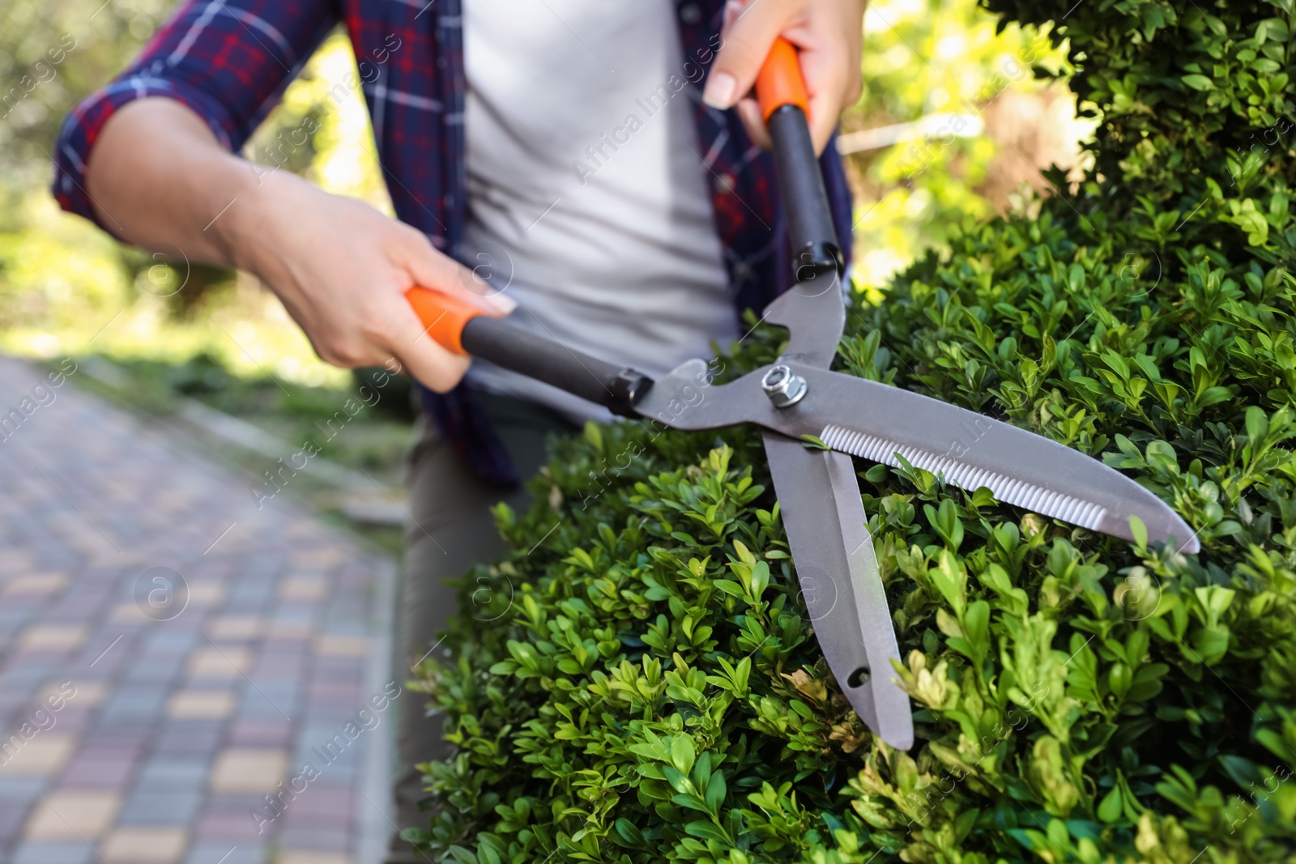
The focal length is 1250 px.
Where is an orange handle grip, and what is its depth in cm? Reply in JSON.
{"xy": [782, 80], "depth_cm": 77.8}
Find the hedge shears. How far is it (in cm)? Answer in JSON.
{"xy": [829, 421], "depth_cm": 62.1}
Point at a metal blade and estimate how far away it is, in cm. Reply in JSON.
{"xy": [924, 444], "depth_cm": 58.4}
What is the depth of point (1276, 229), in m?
0.66
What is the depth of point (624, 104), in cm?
97.0
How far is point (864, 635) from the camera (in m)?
0.54
